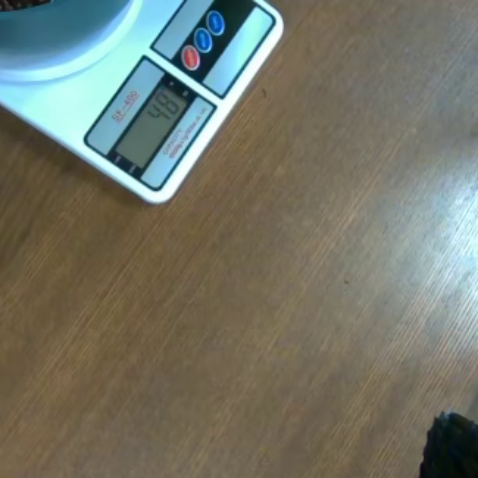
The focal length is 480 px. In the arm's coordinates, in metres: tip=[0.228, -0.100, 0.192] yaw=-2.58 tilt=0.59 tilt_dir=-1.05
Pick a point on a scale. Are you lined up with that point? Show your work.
Scale: at (128, 90)
Spot straight below the gripper: (201, 364)
Error right in the picture ≈ -0.048 m
Error up in the picture ≈ 0.168 m
Picture right, in the arm's axes = (cos(yaw), sin(yaw)) = (cos(-2.58), sin(-2.58)) = (-0.846, -0.533)
Picture up, in the arm's axes = (-sin(yaw), cos(yaw)) = (0.533, -0.846)
Move = error right · picture right + error up · picture up = -0.048 · (-0.846, -0.533) + 0.168 · (0.533, -0.846) = (0.130, -0.117) m
New position = tip + move = (0.228, -0.100) + (0.130, -0.117) = (0.358, -0.217) m
Length of the move = √(0.130² + (-0.117)²) = 0.175 m
Lined up (within 0.02 m)? 0.175 ≥ 0.02, so no
